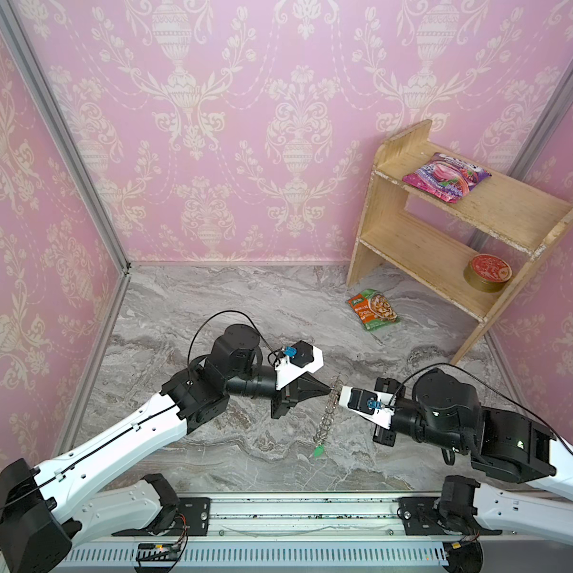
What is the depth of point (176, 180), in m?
1.033
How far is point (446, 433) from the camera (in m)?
0.494
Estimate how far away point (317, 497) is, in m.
0.781
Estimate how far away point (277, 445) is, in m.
0.846
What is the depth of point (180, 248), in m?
1.228
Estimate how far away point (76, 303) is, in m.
0.993
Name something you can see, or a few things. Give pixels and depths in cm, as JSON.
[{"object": "red round tin", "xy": [488, 272], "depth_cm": 86.6}, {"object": "aluminium base rail", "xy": [405, 525], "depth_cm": 73.2}, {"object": "pink snack bag", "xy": [447, 177], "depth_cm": 76.7}, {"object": "wooden shelf", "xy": [480, 276], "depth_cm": 86.1}, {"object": "green orange snack packet", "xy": [374, 311], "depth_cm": 109.1}]
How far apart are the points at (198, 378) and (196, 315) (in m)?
0.558
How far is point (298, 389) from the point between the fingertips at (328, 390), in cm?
7.7
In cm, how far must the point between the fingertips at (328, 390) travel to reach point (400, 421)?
14.2
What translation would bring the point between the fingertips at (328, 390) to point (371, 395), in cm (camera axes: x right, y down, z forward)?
4.1, -3.0, -13.6
